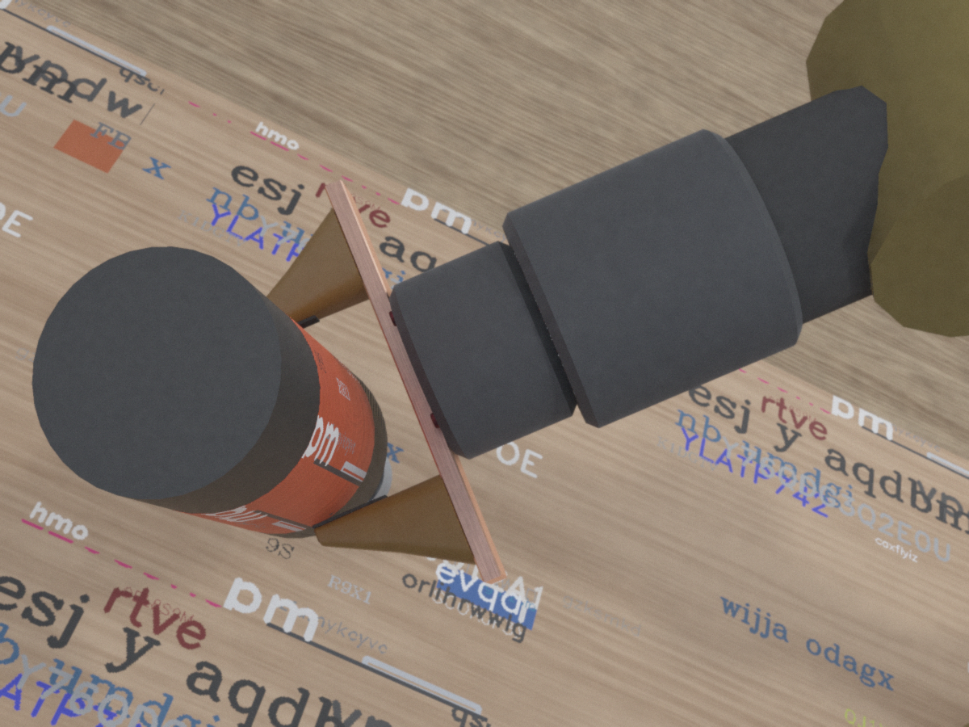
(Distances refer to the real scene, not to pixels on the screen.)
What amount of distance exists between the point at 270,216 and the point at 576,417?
0.218 meters

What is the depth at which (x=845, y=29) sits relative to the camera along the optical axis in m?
0.443

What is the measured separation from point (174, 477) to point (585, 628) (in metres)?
0.472

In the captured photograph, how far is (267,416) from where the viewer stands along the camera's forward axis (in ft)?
1.084

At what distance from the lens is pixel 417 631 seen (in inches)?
28.72

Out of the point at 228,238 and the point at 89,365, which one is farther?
the point at 228,238

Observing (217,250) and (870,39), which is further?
(217,250)

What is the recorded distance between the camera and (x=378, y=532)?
0.433m

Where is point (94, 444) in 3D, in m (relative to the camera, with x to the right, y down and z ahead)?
(-0.090, 0.019, 0.334)

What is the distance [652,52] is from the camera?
263.5 cm

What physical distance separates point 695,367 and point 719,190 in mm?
53

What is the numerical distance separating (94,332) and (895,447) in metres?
0.717

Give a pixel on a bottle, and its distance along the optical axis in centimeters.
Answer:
[204,397], 33.3 centimeters

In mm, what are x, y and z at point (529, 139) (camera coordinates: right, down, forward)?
(73, -366, 2351)

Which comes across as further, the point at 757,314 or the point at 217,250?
the point at 217,250

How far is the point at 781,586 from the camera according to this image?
842 millimetres

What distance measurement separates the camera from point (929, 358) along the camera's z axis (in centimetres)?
241.4

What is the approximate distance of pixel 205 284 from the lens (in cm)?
33.8
